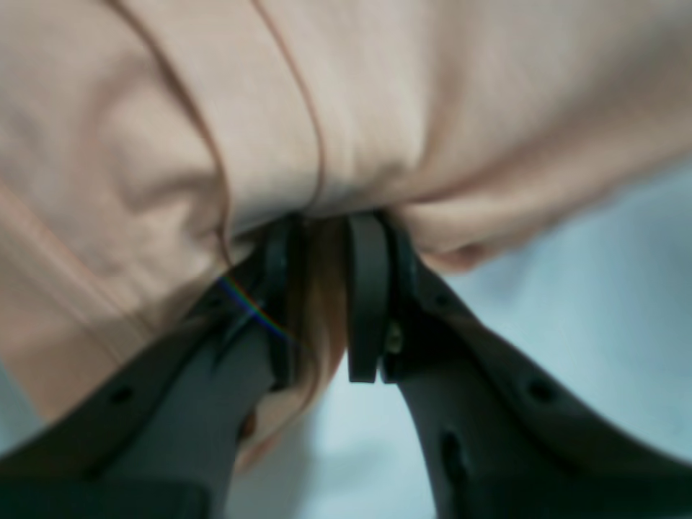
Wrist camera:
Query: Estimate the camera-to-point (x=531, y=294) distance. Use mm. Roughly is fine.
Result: 155
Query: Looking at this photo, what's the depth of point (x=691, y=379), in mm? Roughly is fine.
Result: 184
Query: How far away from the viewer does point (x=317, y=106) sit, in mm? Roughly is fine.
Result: 100
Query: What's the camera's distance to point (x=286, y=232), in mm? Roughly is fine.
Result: 96
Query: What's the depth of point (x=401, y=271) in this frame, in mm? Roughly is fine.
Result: 88
